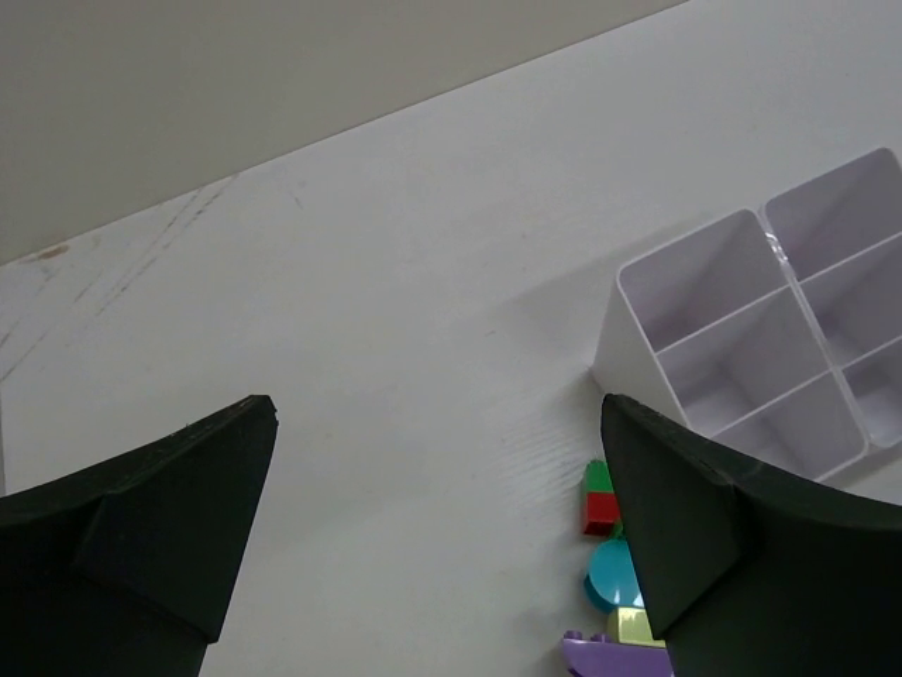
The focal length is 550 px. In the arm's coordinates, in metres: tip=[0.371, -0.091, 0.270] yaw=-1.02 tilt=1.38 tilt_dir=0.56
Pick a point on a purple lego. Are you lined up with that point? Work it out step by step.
Purple lego: pixel (596, 656)
Going straight down, the gripper lands at: (484, 548)
Gap right in the picture: about 0.063 m
Gap up in the picture: about -0.064 m
Picture right, in the arm's axes = (cos(yaw), sin(yaw)) = (cos(-1.02), sin(-1.02)) = (0.523, -0.852)
Picture up, in the arm's axes = (-sin(yaw), cos(yaw)) = (0.852, 0.523)
Move = gap right * picture right + gap up * picture up = 0.063 * (0.523, -0.852) + (-0.064) * (0.852, 0.523) = (-0.022, -0.087) m
Goal = tip + move = (0.371, -0.091) + (-0.022, -0.087) = (0.349, -0.178) m
Distance to move = sqrt((-0.022)^2 + (-0.087)^2) = 0.090 m
Lined up (within 0.02 m)? 0.090 >= 0.02, so no
